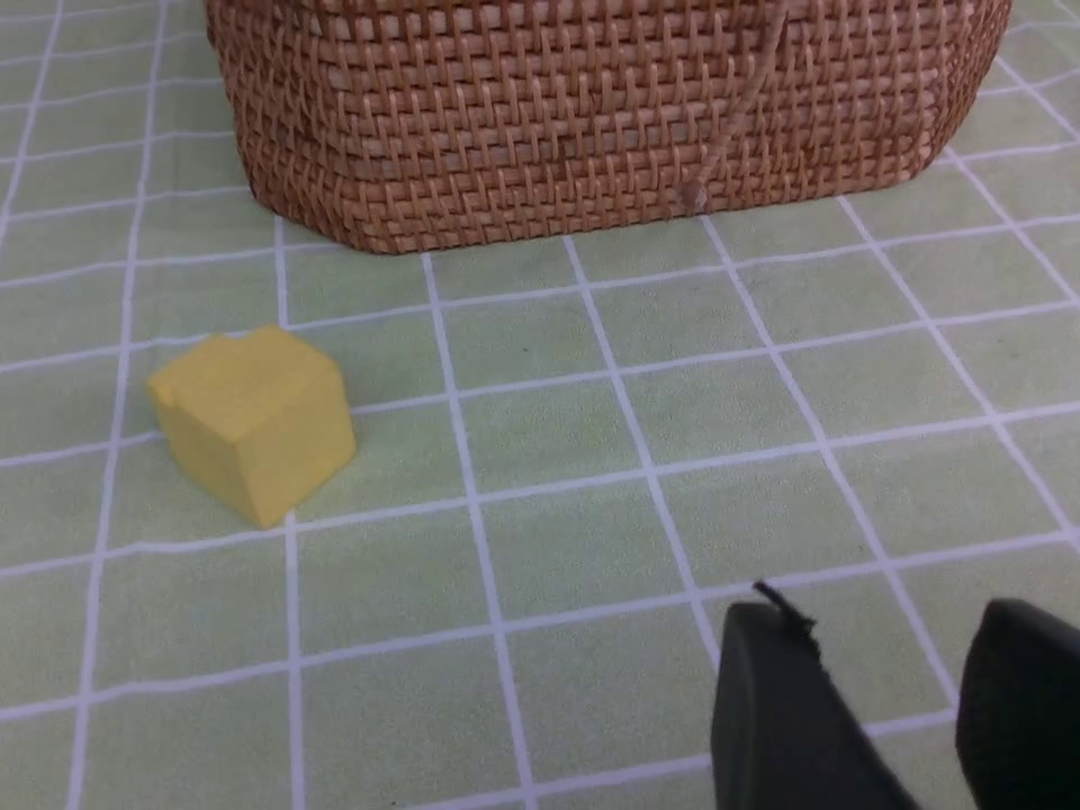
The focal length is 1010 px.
[INFO] the yellow foam cube at (249, 395) to the basket at (449, 125) dist: 0.11 m
[INFO] nearer item, the yellow foam cube at (249, 395) vs the basket at (449, 125): the yellow foam cube
[INFO] width of the yellow foam cube at (249, 395): 0.05 m
